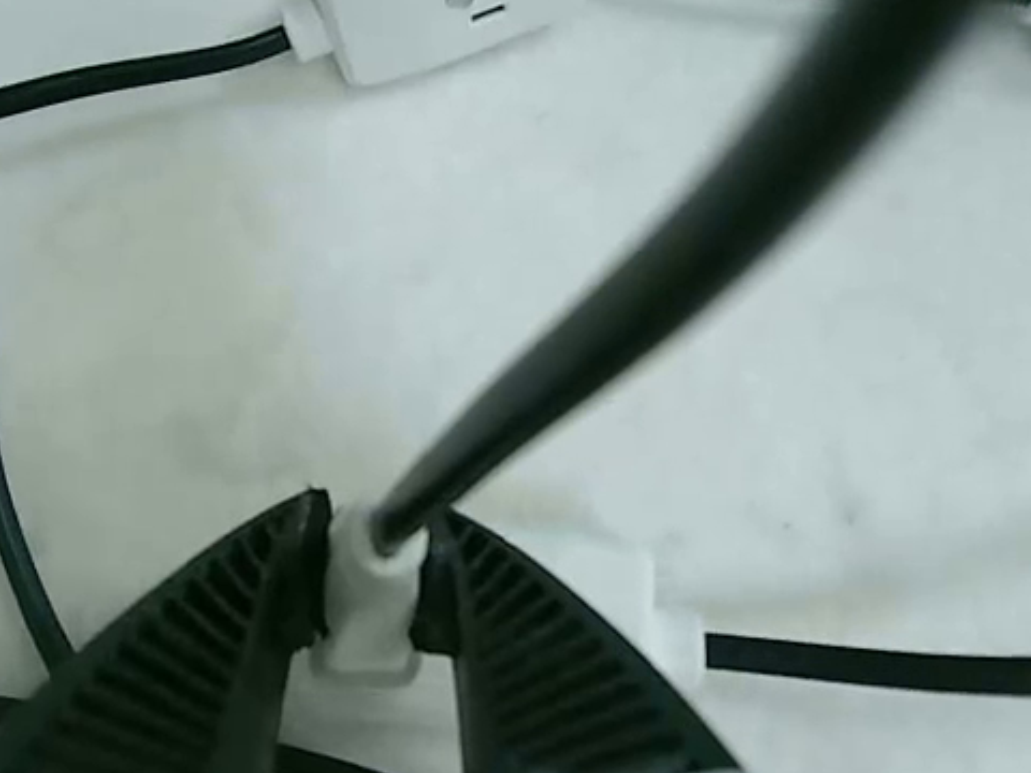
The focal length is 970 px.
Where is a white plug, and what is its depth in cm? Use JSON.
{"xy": [368, 615], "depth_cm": 12.3}
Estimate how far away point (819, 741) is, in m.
0.145
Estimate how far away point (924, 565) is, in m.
0.150
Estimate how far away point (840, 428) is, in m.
0.157
